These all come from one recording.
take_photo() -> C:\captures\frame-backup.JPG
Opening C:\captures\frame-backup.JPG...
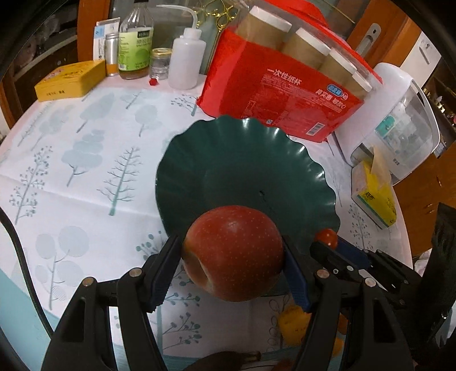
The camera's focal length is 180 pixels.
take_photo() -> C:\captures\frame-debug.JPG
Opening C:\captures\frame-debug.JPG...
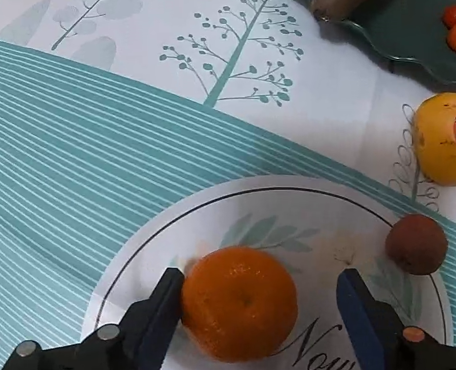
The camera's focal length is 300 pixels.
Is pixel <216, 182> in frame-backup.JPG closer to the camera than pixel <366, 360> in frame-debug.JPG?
nope
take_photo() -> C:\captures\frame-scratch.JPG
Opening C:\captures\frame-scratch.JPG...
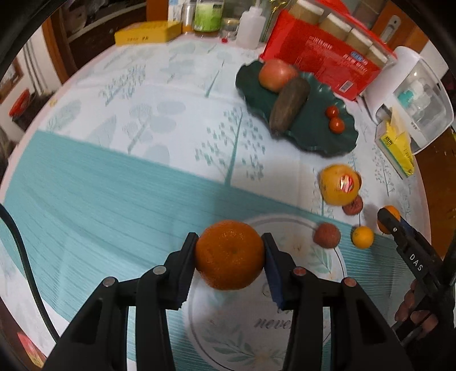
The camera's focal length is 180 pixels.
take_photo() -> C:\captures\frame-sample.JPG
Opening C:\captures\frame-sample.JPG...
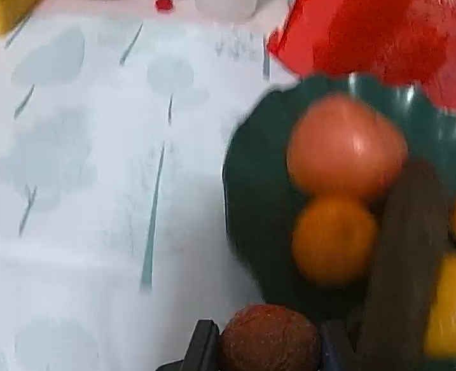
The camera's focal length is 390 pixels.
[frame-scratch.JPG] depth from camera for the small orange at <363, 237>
173 mm
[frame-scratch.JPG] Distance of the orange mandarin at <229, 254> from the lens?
91 mm
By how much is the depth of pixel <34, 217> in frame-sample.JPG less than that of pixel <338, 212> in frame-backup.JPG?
51 mm
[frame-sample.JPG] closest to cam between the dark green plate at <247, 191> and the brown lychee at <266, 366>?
the brown lychee
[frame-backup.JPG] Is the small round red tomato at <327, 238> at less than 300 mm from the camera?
yep
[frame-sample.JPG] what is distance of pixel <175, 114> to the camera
268 mm
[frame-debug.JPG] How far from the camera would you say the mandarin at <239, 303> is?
97 mm
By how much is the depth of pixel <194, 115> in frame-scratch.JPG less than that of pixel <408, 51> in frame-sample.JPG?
49 mm
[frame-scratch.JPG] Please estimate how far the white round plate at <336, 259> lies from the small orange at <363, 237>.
47 mm
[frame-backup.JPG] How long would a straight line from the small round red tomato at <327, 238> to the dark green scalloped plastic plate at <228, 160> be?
153 mm
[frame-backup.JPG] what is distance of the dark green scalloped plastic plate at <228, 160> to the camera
227 mm
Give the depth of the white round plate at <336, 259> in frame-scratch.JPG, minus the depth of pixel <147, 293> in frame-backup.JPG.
121 mm
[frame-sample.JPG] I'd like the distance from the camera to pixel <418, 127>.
287 mm
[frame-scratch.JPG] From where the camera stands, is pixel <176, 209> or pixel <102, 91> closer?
pixel <176, 209>
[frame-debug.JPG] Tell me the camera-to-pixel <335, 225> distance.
142 mm
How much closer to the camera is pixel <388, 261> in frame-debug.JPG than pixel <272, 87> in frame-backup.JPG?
73 mm
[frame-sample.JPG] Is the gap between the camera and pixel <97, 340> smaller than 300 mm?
yep
